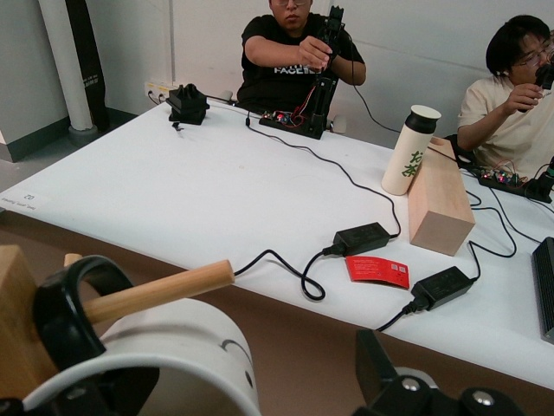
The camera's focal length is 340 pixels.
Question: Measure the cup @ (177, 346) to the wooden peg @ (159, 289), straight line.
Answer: 2.2 cm.

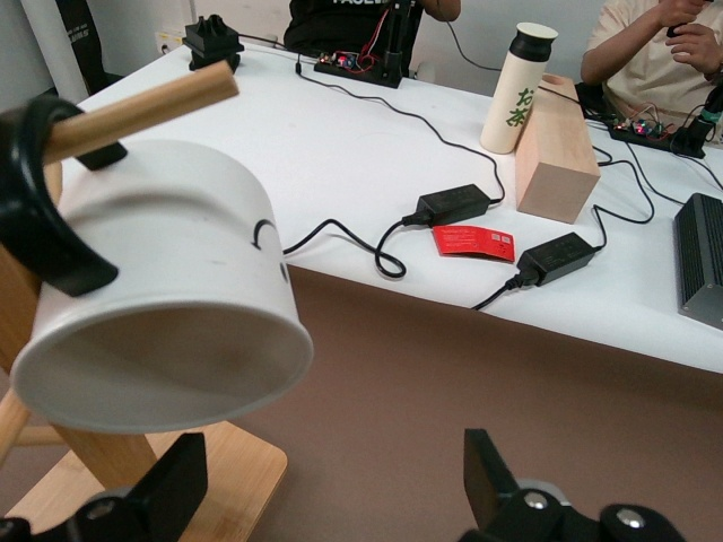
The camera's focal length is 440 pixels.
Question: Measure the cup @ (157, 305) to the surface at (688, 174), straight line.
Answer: 105.2 cm.

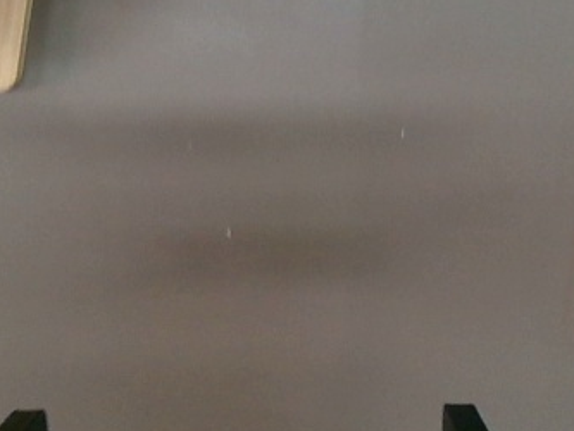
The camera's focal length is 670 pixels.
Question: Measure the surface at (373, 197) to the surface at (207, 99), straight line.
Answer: 14.1 cm.

